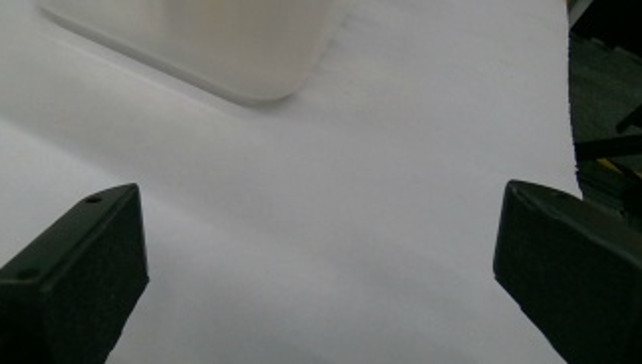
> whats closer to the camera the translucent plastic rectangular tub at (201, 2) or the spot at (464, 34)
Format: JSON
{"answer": "translucent plastic rectangular tub at (201, 2)"}
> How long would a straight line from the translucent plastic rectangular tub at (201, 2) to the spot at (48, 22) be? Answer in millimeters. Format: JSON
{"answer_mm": 90}
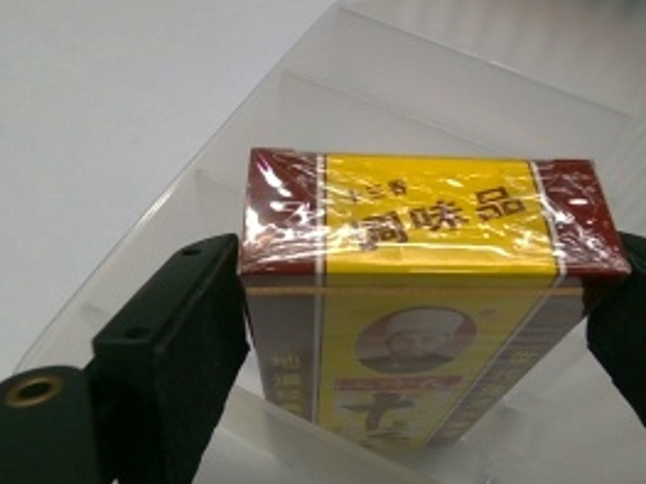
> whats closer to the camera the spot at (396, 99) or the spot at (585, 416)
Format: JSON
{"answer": "spot at (585, 416)"}
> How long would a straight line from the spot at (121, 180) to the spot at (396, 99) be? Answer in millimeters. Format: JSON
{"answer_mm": 126}
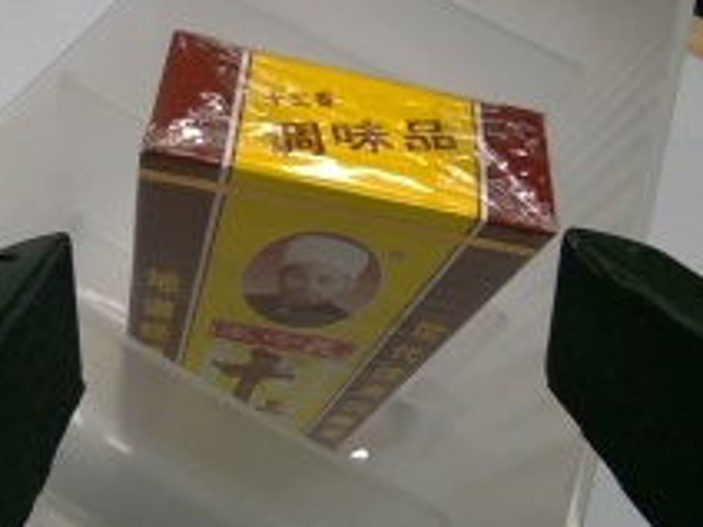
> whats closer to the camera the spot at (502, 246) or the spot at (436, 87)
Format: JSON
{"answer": "spot at (502, 246)"}
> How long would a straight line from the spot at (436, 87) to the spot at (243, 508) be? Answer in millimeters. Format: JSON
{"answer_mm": 153}
